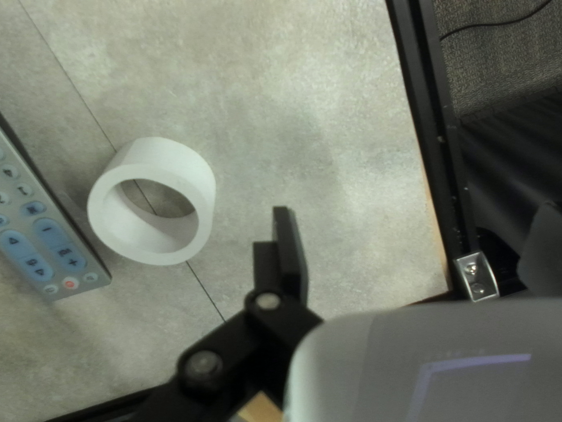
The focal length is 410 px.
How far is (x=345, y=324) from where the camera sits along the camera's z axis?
84 mm

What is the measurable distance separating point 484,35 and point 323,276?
3.332 ft

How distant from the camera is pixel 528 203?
2.488 ft

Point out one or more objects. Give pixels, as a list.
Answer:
- ring [198,187]

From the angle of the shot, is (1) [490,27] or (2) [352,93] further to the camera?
(1) [490,27]

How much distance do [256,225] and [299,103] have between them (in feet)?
0.273

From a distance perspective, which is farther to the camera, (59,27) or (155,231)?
(155,231)

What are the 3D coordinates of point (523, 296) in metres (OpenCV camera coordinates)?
(0.167, 0.059, 0.298)

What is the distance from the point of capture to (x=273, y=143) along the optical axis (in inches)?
9.80

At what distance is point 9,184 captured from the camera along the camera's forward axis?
0.724 ft

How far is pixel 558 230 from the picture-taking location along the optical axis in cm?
14.4

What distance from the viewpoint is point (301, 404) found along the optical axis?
2.86 inches

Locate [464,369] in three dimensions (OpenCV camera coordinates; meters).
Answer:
(0.032, 0.027, 0.074)

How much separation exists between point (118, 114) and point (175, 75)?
40 mm

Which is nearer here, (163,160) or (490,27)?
(163,160)

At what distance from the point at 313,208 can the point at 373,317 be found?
0.189 m

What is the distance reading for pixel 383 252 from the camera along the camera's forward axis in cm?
29.4

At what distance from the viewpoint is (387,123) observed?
0.249 meters
